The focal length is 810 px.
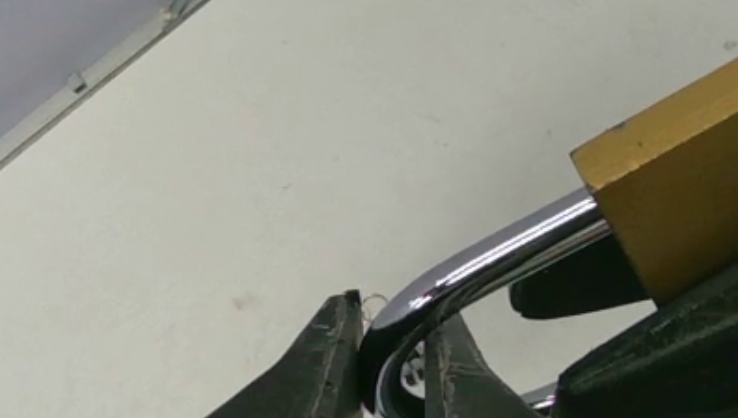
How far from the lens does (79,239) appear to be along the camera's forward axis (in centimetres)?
70.6

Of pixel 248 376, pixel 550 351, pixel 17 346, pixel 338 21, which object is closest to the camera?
pixel 550 351

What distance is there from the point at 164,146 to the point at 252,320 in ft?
0.608

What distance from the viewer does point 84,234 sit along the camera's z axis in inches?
27.83

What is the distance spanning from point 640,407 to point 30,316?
0.649 metres

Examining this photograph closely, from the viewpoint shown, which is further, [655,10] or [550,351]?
[655,10]

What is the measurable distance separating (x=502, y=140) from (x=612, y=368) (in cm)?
55.5

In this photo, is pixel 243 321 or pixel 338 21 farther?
pixel 338 21

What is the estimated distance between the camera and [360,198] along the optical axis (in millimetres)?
667

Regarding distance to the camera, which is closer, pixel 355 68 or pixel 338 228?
pixel 338 228

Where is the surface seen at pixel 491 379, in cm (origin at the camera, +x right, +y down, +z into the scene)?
(1.5, 2.1, 10.0)

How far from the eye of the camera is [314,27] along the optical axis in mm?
745

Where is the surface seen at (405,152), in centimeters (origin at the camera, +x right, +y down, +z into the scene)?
(3.2, -4.7, 67.6)

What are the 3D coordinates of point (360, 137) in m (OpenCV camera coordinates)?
(-0.005, -0.061, 0.690)

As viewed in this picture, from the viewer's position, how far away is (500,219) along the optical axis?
2.084 ft

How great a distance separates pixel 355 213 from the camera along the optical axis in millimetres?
663

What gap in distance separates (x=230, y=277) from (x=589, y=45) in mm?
359

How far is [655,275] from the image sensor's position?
0.114 meters

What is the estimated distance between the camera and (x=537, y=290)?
0.480 ft

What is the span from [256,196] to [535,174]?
0.233 meters

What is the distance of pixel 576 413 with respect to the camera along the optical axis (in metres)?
0.124

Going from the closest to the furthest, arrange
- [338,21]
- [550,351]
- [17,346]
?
[550,351]
[17,346]
[338,21]

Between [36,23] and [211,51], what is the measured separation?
0.148m
